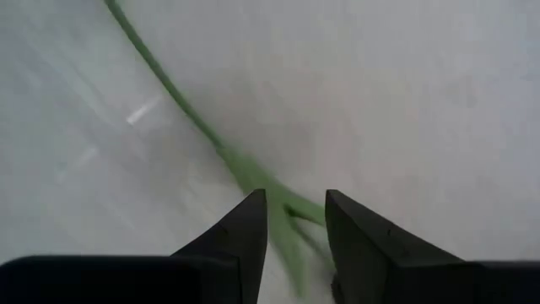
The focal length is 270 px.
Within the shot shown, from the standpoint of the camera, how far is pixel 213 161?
15.8 cm

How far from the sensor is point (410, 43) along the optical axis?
168 millimetres

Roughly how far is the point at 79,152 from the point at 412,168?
199 millimetres

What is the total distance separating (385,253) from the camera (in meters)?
0.062

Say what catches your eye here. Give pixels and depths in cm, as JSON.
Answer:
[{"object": "green stem", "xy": [181, 105], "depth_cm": 14.9}]

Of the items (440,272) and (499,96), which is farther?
(499,96)

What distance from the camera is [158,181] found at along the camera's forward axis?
0.154 metres

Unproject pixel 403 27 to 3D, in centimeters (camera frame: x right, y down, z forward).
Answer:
(7.9, -7.6, 16.5)

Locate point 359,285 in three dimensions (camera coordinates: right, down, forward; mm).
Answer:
(24, 36, 75)

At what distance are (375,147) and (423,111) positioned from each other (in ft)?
0.129

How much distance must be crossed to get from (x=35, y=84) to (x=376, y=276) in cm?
17.1

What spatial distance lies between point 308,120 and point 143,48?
9.7 cm

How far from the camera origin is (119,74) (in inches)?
5.56

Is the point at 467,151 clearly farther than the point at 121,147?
Yes

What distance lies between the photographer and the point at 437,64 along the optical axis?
6.82 inches

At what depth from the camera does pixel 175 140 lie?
152 mm

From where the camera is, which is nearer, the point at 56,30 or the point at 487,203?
the point at 56,30

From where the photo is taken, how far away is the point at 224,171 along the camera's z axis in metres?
0.160
